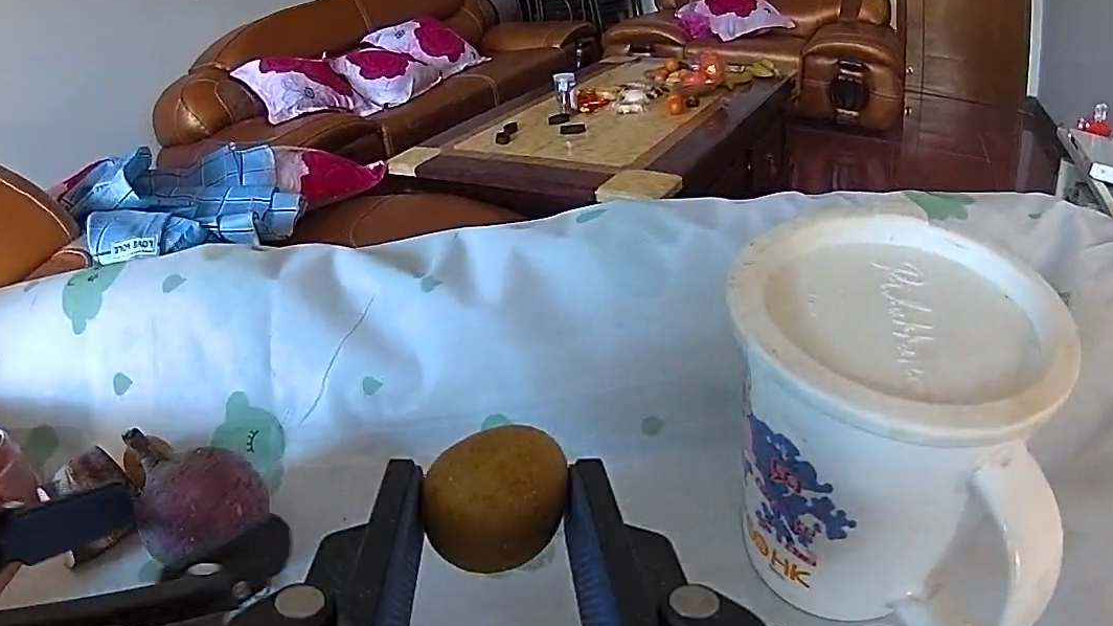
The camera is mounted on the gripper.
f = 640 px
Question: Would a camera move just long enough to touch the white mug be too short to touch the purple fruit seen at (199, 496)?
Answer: yes

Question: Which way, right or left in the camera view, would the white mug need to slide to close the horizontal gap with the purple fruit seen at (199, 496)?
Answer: left

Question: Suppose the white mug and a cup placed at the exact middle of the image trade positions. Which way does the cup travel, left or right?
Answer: right

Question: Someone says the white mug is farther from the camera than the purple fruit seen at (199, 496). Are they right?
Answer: no

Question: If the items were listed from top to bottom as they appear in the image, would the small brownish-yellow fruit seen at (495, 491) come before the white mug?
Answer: no

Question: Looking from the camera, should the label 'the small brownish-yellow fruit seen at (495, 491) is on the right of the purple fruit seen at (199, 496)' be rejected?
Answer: no

